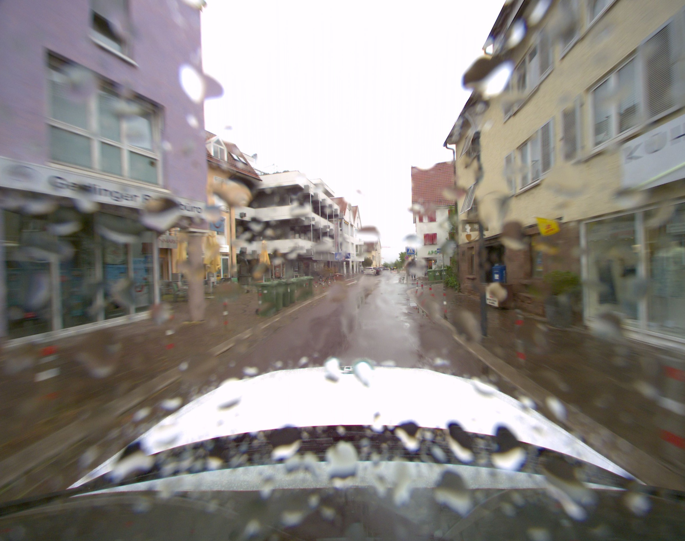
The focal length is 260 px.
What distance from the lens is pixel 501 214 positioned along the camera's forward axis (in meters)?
9.26

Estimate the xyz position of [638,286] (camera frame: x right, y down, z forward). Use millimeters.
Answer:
(5242, 317, 4615)

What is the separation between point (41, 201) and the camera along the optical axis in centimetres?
479

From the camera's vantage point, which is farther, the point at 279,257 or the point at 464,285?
the point at 279,257

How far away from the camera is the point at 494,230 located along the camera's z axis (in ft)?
32.6

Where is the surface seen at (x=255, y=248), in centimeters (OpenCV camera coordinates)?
(-992, -214, 2783)

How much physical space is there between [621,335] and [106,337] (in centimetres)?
1069

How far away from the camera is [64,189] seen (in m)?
4.95

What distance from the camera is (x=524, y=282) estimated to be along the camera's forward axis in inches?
310

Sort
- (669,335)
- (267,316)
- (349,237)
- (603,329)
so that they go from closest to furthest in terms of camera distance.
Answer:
(669,335) → (603,329) → (267,316) → (349,237)

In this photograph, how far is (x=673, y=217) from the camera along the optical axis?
18.7ft

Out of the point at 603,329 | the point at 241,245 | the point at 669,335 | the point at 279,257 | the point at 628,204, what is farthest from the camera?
the point at 279,257

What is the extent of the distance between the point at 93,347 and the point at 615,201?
10427mm

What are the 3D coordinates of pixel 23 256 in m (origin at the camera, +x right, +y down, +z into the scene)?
(-6.67, -0.25, 5.29)

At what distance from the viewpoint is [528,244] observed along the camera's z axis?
7986mm

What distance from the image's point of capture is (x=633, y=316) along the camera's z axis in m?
5.43

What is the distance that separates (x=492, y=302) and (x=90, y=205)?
438 inches

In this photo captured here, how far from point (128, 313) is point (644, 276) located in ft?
40.9

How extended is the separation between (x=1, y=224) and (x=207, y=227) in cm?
372

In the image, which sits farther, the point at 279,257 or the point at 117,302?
the point at 279,257

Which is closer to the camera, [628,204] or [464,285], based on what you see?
[628,204]

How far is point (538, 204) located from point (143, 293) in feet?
39.8

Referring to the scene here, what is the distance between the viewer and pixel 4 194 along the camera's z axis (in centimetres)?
442
